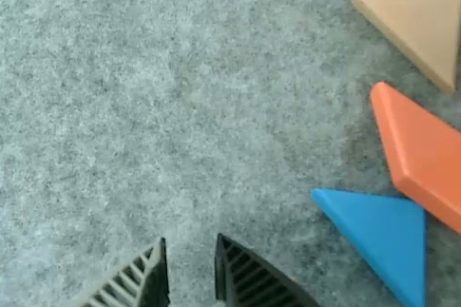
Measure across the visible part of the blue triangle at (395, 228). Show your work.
Physical span ≈ 2.1 cm
Edges: (363, 256), (420, 207)
Span in pixels = √((420 − 363)² + (256 − 207)²) = 75 px
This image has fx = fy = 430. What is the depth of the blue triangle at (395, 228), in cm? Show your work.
Distance from the camera = focal length × physical span / span in pixels = 430 × 2.1 / 75 = 12.0 cm
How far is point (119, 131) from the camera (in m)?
0.141
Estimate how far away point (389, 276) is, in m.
0.120
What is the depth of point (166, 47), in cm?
14.3
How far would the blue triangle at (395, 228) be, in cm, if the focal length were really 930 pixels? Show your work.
Distance from the camera = focal length × physical span / span in pixels = 930 × 2.1 / 75 = 26.0 cm
